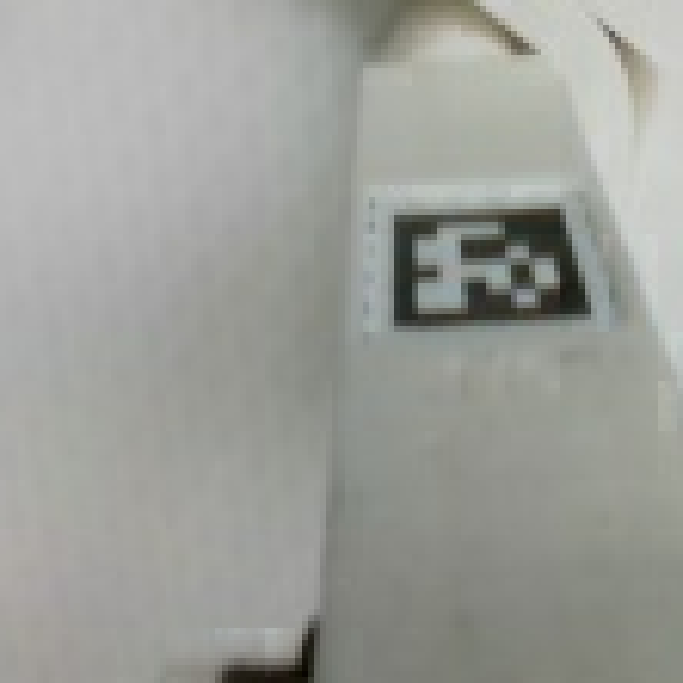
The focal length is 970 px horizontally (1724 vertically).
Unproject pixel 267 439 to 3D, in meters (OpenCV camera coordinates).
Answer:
(-0.014, 0.011, 0.197)

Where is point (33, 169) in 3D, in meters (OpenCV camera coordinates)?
(-0.056, -0.018, 0.189)

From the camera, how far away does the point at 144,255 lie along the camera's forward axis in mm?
191

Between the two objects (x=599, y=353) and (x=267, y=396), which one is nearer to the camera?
(x=599, y=353)

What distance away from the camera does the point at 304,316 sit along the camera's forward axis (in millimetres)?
192

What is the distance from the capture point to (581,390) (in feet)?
0.281

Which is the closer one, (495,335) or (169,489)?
(495,335)

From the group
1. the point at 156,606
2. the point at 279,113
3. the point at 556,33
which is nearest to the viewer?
the point at 556,33

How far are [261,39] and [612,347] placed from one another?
106mm

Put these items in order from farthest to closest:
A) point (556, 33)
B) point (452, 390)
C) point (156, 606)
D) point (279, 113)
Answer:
point (156, 606) > point (279, 113) > point (556, 33) > point (452, 390)

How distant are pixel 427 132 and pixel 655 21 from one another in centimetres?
5.3

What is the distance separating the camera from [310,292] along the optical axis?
19.1cm

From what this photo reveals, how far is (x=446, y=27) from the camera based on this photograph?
163 millimetres

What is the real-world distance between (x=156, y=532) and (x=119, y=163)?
0.043 meters

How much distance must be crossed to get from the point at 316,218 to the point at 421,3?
3.3cm

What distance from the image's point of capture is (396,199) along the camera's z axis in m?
0.111

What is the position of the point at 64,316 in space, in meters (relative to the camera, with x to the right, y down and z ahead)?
(-0.052, -0.003, 0.194)

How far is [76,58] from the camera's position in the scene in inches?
7.27

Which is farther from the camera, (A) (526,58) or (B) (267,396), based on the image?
(B) (267,396)

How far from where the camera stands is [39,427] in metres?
0.199

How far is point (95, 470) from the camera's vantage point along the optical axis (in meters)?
0.200

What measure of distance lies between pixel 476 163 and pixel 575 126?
1.5 centimetres

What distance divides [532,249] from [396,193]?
17mm
